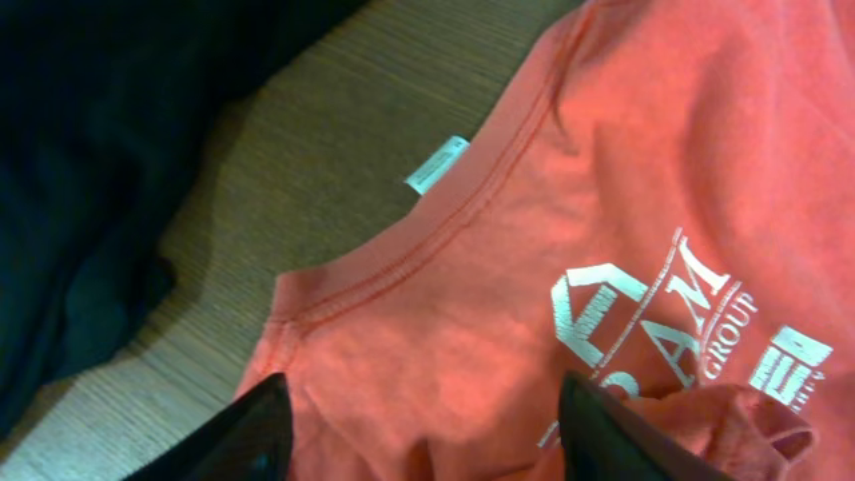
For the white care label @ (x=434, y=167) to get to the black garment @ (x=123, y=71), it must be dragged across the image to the left.
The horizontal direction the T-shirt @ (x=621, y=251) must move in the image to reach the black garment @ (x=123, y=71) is left.
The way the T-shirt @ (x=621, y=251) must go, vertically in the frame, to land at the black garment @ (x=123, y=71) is up.
